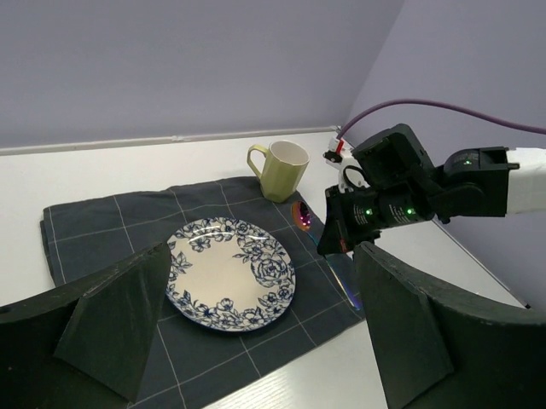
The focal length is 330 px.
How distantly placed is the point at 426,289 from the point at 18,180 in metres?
0.659

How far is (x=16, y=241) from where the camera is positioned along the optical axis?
18.54 inches

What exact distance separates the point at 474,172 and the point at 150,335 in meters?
0.341

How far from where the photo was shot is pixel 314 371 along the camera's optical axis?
0.462 meters

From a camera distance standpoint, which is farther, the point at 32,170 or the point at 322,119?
the point at 322,119

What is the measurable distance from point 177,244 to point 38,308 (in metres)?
0.470

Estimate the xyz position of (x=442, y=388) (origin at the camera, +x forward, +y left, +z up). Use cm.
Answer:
(7.5, -3.8, -4.1)

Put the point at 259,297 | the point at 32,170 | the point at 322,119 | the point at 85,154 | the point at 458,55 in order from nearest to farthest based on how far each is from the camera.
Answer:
the point at 259,297
the point at 32,170
the point at 85,154
the point at 458,55
the point at 322,119

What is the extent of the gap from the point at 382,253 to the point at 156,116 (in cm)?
70.0

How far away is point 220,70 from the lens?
719 millimetres

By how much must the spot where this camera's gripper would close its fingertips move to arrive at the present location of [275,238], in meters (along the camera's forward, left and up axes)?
(0.472, -0.005, -0.037)

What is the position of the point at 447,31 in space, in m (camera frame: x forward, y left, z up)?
(0.766, -0.399, 0.414)

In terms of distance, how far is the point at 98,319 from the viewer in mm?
90

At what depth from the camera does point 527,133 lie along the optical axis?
68.1cm

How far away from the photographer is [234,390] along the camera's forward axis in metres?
0.414

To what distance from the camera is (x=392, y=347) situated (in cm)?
10.5

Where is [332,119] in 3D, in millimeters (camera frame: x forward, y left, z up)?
(1030, -175, 277)

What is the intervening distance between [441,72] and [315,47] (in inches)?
12.21

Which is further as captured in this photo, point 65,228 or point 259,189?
point 259,189

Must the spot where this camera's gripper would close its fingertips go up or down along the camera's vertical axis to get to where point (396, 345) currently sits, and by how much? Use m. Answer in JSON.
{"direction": "down", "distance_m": 0.026}

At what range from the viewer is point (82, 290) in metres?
0.090

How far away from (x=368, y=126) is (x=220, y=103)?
466 millimetres

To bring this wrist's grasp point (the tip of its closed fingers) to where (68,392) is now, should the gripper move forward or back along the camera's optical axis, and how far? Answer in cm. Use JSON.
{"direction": "back", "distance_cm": 7.1}

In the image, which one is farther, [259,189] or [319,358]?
[259,189]

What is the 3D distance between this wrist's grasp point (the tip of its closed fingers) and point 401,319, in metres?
0.069

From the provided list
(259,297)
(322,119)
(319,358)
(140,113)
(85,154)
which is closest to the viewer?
(319,358)

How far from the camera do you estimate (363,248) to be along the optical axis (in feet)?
0.462
